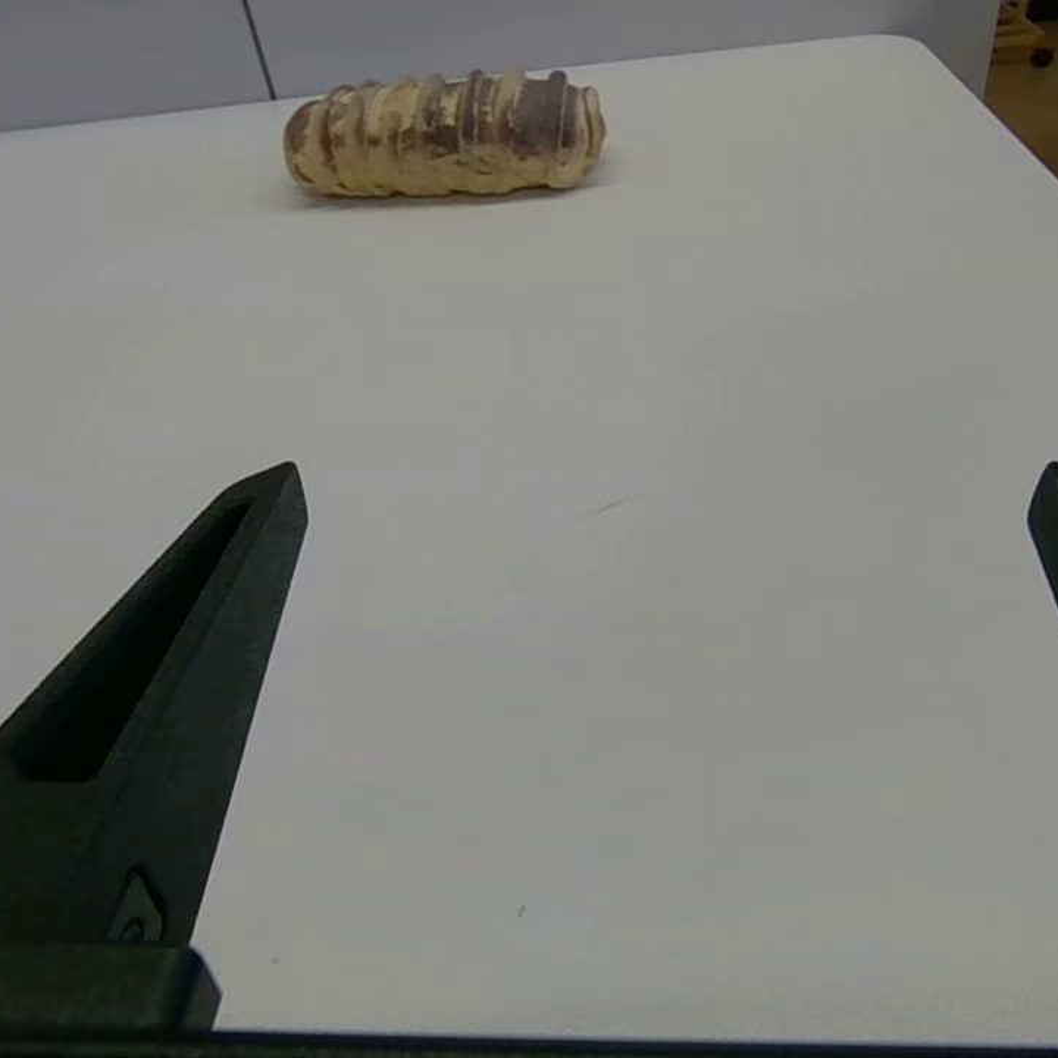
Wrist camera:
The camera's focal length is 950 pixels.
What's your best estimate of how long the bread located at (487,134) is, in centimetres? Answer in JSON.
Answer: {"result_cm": 15.7}
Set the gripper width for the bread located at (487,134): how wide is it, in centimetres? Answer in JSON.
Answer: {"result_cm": 5.1}
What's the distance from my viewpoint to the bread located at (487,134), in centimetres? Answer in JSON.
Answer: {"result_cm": 43.8}
